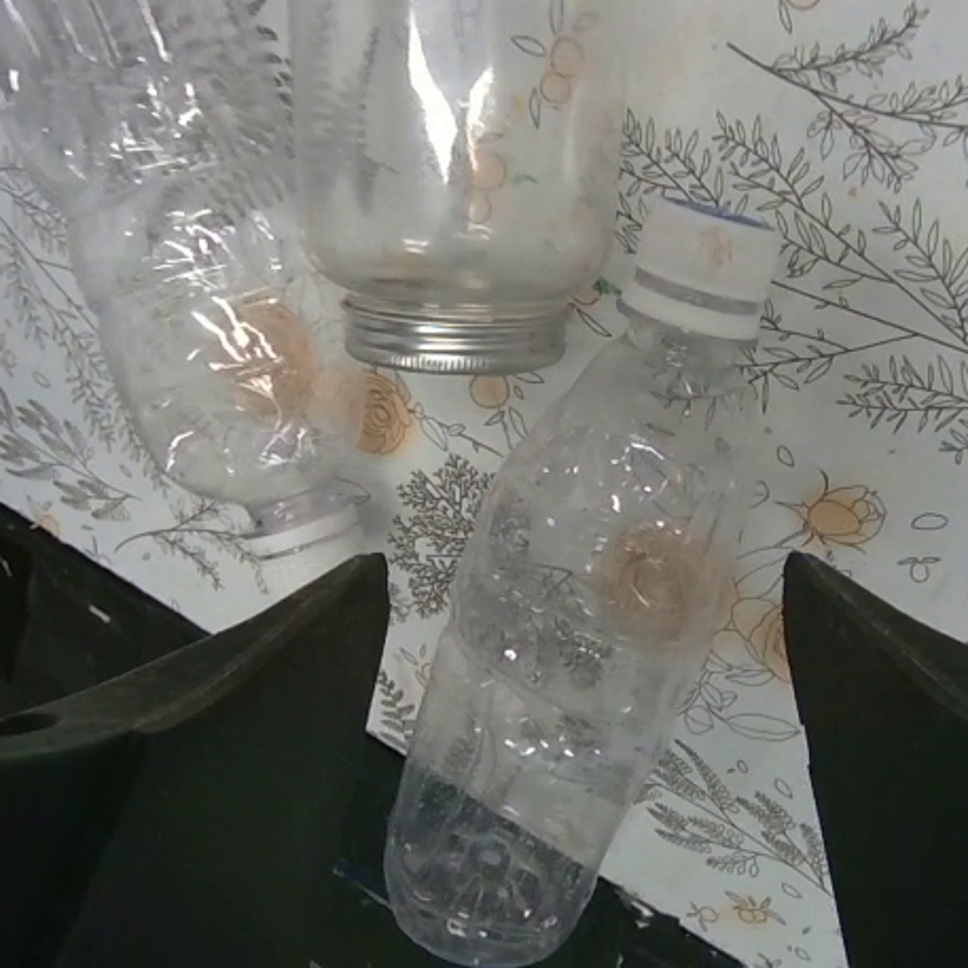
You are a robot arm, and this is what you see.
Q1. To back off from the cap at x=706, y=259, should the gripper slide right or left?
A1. left

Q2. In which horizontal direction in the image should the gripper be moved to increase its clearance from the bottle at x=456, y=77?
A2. right

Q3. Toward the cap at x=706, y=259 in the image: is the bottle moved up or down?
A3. down

